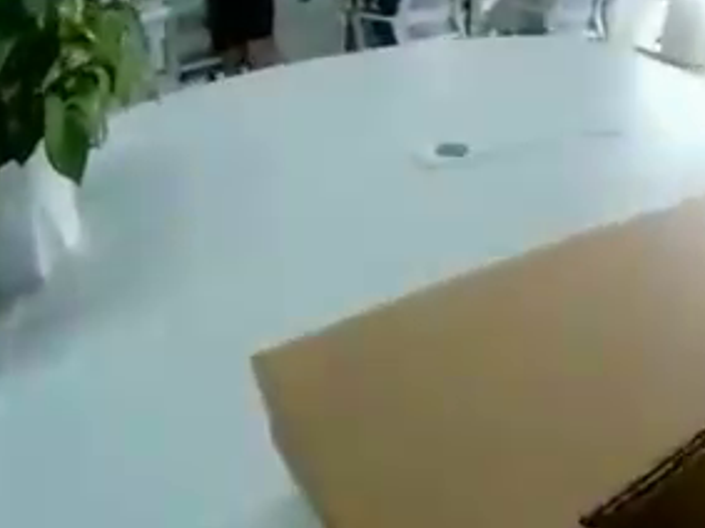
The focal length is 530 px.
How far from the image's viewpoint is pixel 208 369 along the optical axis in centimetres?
34.5

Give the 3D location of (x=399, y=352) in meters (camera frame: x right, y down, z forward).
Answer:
(0.014, 0.027, 0.162)

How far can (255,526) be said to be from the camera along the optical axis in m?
0.246

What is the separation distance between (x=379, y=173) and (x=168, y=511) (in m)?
0.392

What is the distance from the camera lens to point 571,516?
3.52 inches

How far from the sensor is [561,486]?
9.6 cm

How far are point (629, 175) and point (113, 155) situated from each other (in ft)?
2.339

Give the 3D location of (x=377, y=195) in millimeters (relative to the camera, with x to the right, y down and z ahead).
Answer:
(22, -66, 511)

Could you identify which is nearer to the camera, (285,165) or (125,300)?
(125,300)

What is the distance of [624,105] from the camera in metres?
0.712

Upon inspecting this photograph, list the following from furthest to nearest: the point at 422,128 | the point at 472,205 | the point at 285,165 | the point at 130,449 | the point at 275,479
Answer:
1. the point at 422,128
2. the point at 285,165
3. the point at 472,205
4. the point at 130,449
5. the point at 275,479

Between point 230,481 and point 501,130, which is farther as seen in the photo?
point 501,130

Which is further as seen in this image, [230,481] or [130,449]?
[130,449]

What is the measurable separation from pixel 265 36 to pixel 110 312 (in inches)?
102.15

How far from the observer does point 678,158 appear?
0.548 m

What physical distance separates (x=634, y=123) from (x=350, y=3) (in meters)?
2.669

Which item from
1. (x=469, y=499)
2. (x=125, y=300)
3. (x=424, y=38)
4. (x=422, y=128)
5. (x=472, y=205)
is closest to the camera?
(x=469, y=499)

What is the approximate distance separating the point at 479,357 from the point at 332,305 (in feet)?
0.781

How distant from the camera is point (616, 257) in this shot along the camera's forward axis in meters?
0.189

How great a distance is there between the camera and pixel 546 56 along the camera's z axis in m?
0.995

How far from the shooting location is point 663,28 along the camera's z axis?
3.918 meters

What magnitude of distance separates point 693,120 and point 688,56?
434.7 cm

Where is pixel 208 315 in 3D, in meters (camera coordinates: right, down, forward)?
(-0.112, 0.035, 0.392)
